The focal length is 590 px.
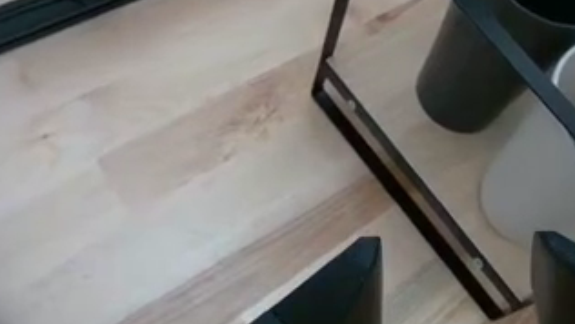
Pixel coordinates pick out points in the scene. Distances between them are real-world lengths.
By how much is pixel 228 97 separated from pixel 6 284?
171mm

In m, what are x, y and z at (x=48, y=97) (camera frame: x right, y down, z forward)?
(-0.148, -0.041, 0.406)

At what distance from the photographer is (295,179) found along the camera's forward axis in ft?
1.32

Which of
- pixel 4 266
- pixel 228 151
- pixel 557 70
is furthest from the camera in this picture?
pixel 228 151

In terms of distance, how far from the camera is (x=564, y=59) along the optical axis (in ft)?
0.84

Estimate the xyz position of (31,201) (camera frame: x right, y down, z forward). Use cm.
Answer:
(-14.6, 2.3, 37.8)

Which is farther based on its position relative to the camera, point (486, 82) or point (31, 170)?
point (31, 170)

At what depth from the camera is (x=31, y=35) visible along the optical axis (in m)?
0.42

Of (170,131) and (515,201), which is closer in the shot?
(515,201)

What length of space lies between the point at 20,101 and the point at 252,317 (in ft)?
0.65

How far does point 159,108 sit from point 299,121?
92 mm

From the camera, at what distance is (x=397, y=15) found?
0.47 m

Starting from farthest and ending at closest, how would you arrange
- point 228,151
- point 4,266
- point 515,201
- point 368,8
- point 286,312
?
point 368,8 → point 228,151 → point 4,266 → point 515,201 → point 286,312

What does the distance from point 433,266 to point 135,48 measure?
25.1 cm

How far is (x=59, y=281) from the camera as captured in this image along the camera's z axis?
1.185 feet

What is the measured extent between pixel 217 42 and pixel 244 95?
4.6 cm

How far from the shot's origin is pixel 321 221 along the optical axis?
0.39 m

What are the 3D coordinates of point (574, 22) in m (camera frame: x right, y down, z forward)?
(0.156, -0.076, 0.299)

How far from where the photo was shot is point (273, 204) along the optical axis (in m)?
0.39

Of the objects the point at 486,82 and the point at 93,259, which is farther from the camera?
the point at 93,259

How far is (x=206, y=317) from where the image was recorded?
36.0 cm

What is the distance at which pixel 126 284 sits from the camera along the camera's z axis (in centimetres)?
36.3

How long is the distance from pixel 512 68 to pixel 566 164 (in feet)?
0.17
